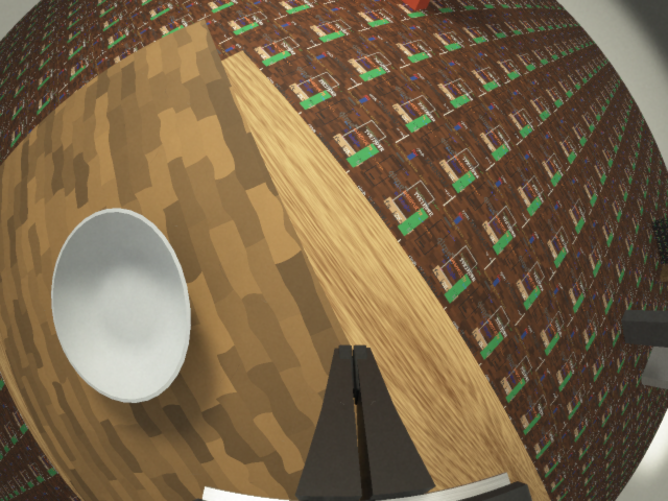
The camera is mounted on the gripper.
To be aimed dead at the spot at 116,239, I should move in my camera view up.
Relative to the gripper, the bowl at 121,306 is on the left.
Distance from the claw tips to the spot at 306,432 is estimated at 121 mm.
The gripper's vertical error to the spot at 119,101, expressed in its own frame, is 147 mm up.
